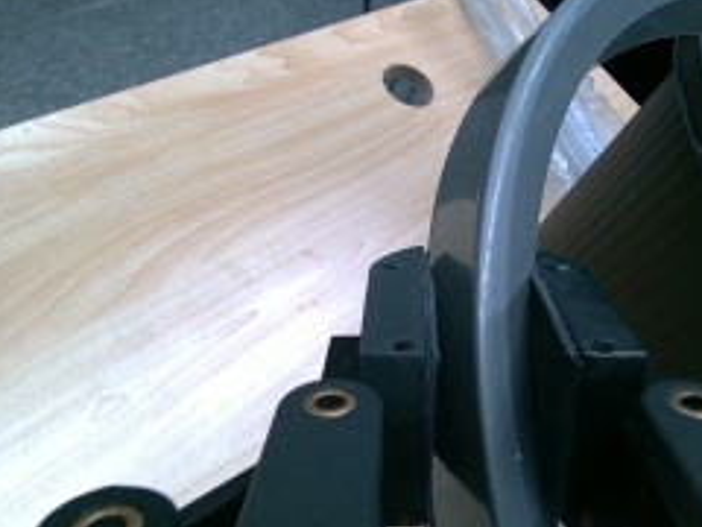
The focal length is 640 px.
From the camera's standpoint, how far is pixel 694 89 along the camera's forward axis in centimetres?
22.2

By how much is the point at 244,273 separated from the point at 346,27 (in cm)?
27.4

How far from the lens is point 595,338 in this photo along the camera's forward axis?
0.235ft

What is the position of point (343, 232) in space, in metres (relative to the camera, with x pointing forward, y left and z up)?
(0.469, 0.004, 0.022)

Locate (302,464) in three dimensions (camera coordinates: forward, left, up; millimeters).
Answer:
(62, 4, -19)

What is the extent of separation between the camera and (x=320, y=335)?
42.4 centimetres

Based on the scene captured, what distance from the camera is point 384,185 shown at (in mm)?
502

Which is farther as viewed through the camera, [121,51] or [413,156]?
[121,51]

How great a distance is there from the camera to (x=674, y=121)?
0.241 meters

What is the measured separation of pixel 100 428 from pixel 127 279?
0.092 meters

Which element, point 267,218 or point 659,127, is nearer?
point 659,127

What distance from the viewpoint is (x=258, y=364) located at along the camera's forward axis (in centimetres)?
40.2

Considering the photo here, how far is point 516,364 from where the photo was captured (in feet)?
0.266

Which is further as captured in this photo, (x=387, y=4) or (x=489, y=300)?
(x=387, y=4)

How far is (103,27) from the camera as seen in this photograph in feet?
4.397

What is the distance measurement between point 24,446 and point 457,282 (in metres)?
0.326

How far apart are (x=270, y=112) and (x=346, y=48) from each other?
0.369ft

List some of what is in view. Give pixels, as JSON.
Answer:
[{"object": "band", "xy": [487, 358]}]
